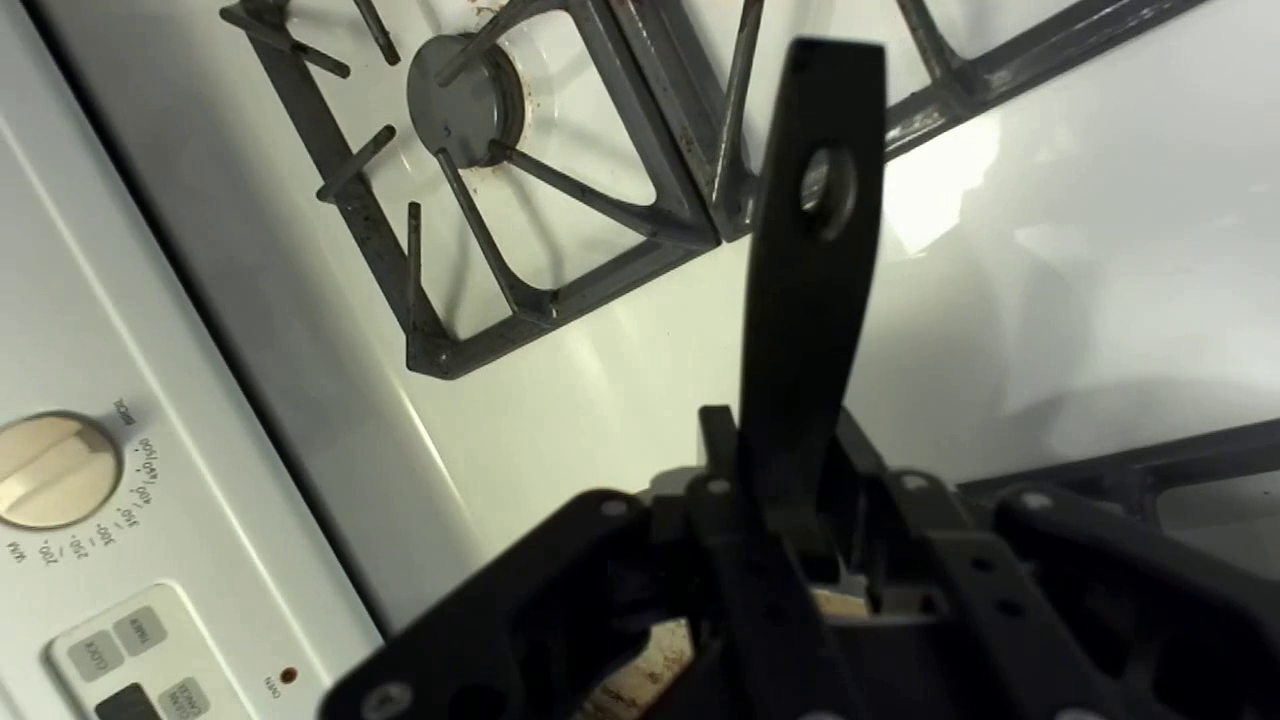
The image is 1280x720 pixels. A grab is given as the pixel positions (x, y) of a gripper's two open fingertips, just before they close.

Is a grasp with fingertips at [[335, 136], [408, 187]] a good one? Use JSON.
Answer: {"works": true}

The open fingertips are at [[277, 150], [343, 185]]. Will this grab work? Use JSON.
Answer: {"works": false, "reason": "finger_hits_object"}

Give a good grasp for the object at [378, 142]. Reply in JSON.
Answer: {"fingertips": [[353, 142], [377, 188]]}

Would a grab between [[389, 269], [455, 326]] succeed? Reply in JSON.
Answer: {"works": true}

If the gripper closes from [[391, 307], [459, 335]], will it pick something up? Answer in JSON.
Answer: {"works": false, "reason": "blocked"}

